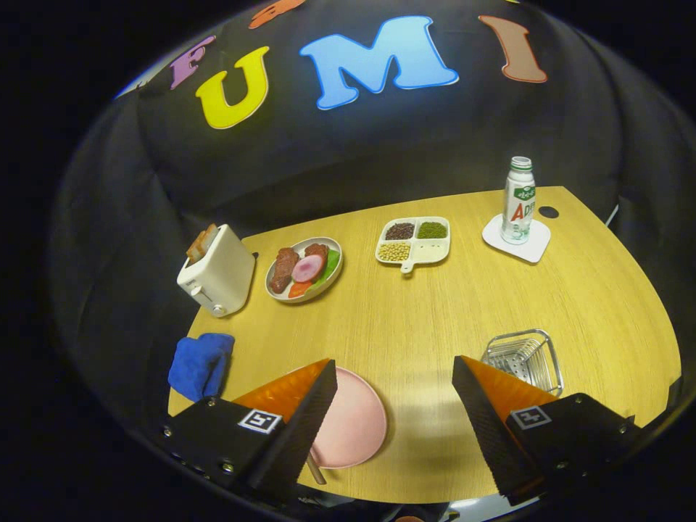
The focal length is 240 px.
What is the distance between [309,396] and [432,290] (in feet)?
1.125

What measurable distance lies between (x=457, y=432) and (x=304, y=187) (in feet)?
2.413

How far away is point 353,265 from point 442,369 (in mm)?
315

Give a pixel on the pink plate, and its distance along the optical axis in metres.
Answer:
(354, 424), 0.247 metres

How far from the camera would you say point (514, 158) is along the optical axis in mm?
304

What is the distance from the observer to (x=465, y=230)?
1.603ft

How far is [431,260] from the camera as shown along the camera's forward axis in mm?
432

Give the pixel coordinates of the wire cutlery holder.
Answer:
(525, 359)

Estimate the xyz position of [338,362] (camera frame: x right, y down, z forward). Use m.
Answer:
(-0.021, 0.180, 0.343)

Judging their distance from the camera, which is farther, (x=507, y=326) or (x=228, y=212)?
(x=228, y=212)

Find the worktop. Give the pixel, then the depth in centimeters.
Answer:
(433, 318), 34.8 centimeters

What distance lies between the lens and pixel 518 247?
374 millimetres

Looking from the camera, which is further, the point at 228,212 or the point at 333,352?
the point at 228,212

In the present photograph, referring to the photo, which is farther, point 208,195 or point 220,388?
point 208,195

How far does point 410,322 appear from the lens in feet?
1.176

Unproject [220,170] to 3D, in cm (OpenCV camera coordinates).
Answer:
(-43.9, -33.9, 65.0)

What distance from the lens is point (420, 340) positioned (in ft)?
1.069

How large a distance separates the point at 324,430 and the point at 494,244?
48.3 cm

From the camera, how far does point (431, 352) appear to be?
0.304 m

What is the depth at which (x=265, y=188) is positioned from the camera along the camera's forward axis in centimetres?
69.1
